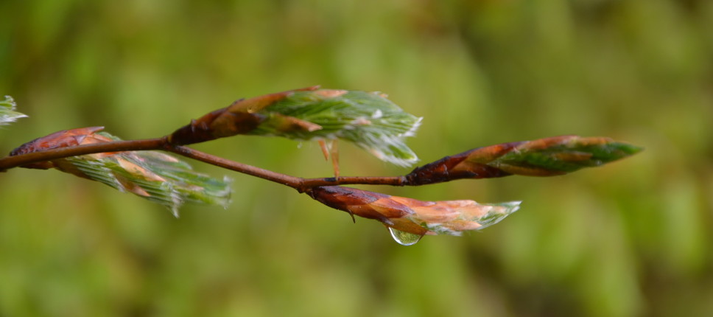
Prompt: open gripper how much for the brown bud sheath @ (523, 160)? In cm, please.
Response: 0.4 cm

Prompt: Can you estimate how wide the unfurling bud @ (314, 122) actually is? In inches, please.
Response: 0.2 in

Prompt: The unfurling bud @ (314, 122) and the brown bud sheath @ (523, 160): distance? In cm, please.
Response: 2.4 cm

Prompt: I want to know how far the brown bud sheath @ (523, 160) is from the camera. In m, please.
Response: 0.112 m

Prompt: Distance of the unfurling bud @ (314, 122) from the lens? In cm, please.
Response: 11.2 cm

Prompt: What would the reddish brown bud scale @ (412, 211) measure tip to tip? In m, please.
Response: 0.025 m

